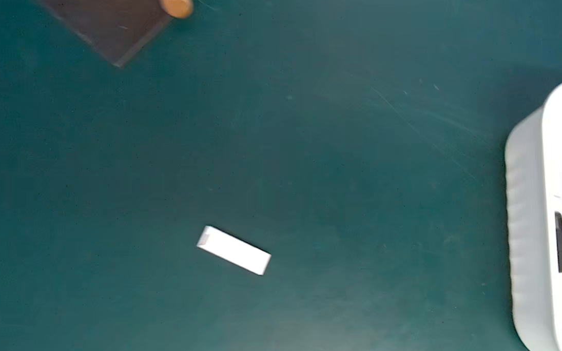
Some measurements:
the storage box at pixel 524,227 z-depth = 279 millimeters
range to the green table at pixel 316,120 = 319 millimeters
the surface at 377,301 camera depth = 288 millimeters
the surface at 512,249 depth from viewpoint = 296 millimeters
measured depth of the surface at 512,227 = 297 millimeters
